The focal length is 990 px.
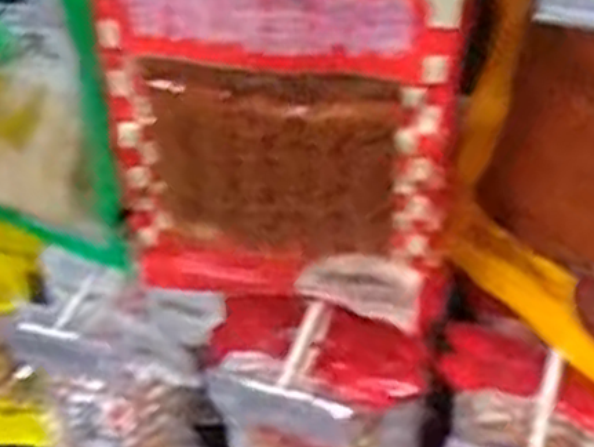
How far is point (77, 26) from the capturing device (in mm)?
463

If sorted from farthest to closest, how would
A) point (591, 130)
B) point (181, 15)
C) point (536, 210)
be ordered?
1. point (536, 210)
2. point (591, 130)
3. point (181, 15)

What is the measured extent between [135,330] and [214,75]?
244mm

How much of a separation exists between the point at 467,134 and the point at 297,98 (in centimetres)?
14.6

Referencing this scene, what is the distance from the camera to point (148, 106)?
479 mm

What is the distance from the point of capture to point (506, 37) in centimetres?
51.7

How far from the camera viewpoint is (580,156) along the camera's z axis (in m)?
0.50

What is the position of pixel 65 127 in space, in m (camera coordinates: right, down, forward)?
(-0.120, -0.050, 0.514)

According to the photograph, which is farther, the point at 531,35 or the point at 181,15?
the point at 531,35

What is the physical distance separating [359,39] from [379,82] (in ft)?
0.07

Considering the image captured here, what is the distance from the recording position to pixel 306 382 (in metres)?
0.60

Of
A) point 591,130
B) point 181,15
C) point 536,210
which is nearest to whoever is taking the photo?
point 181,15

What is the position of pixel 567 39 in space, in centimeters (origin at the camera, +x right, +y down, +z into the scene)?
(13.1, -8.9, 47.6)

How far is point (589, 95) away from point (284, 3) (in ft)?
0.54

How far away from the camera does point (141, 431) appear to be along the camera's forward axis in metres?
0.67

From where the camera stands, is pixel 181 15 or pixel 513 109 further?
pixel 513 109

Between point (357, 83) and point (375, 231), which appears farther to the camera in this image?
point (375, 231)

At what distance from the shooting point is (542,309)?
1.837 feet

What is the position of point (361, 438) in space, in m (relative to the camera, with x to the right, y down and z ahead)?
(0.041, 0.134, 0.629)

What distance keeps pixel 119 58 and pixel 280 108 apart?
7.9cm

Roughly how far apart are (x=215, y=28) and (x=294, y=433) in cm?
33.5

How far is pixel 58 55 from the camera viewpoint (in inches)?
18.84

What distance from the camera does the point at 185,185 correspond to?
1.706 feet
